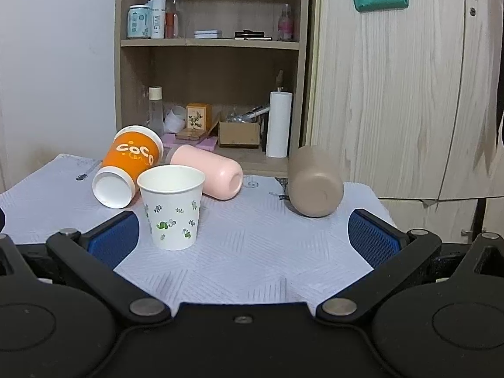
> Taking depth into account, what's the distance between the orange cup seen at (x=136, y=149) and the pink tumbler seen at (x=223, y=173)? No need to be exact.
140 millimetres
> longest dimension the white paper cup seen at (x=177, y=216)
No need to be exact.
101 millimetres
> In this image, which is closer: the orange cup seen at (x=136, y=149) or the white paper cup seen at (x=177, y=216)?
the white paper cup
> The pink tumbler is how far from the camera? No need to be exact.
467 millimetres
